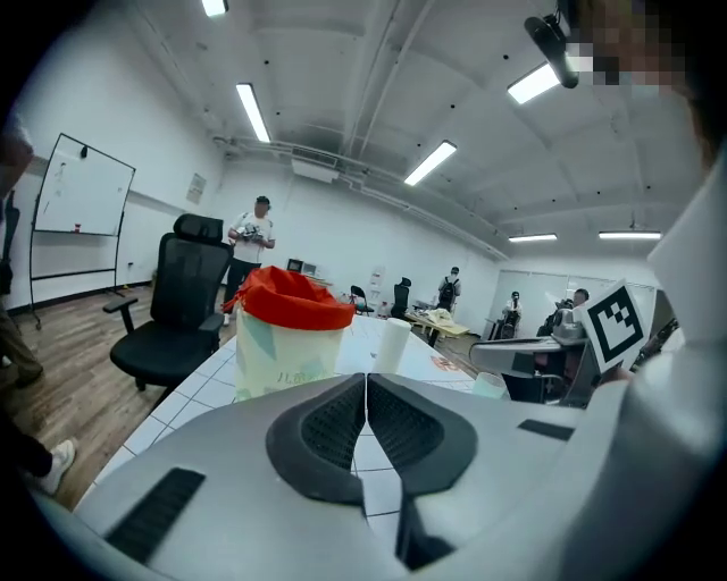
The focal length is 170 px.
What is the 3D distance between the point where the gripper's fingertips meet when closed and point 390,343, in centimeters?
29.7

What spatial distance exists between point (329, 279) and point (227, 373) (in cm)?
357.5

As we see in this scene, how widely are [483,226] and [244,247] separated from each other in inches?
226.71

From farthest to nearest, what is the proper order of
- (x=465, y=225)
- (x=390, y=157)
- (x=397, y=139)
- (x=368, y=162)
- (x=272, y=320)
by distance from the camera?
(x=465, y=225) → (x=368, y=162) → (x=390, y=157) → (x=397, y=139) → (x=272, y=320)

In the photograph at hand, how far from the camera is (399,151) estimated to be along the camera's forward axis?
9.447 feet

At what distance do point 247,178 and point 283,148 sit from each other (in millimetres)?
1255

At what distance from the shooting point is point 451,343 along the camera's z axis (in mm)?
3767

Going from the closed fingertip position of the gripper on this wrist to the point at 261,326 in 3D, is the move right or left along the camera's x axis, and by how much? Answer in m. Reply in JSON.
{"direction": "left", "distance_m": 0.136}

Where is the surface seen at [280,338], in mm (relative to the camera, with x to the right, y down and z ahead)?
(-105, 60, 195)

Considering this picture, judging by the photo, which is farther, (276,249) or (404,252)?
(404,252)

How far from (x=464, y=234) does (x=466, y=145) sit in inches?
88.66

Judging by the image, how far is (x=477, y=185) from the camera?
3.148 metres

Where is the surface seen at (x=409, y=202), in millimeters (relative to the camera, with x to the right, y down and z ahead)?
(1064, -2102, 3795)

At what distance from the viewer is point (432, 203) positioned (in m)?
3.929

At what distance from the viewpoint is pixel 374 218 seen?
12.748ft

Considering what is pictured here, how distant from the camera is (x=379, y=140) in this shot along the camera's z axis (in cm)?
267.2

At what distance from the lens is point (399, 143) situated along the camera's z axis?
2.659m

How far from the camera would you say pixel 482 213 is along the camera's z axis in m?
4.197

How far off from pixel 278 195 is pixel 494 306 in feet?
22.430

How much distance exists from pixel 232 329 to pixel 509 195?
583.3 centimetres

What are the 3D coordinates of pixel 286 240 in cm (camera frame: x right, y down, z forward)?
(-171.7, -109.8, 349.9)

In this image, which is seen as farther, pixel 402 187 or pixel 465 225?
pixel 465 225

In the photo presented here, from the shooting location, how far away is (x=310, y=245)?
3.631m

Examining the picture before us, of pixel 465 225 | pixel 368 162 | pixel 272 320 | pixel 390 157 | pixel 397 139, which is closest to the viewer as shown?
pixel 272 320

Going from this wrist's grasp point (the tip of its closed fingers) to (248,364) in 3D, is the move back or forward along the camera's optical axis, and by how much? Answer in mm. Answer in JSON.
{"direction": "forward", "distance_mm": 90}

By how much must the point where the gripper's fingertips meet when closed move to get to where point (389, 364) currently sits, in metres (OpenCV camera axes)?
(0.050, 0.129, 0.284)
